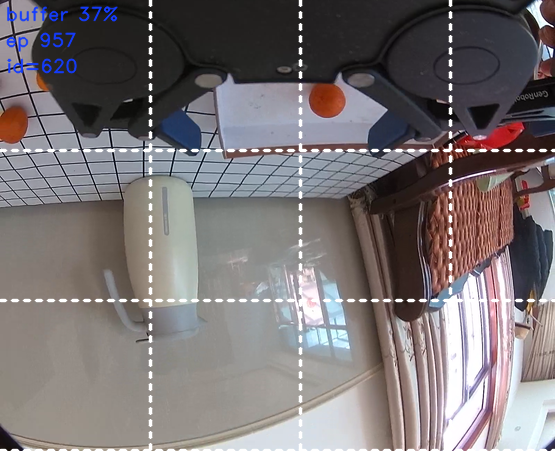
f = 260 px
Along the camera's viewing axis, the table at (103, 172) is 34 cm out.
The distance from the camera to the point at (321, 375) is 59 cm.
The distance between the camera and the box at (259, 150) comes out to 31 cm.
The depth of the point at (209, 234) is 56 cm.
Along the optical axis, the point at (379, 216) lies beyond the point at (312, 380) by 18 cm.
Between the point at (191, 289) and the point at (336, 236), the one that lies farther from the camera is the point at (336, 236).
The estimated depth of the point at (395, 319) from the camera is 69 cm.
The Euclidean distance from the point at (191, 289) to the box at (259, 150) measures 25 cm.
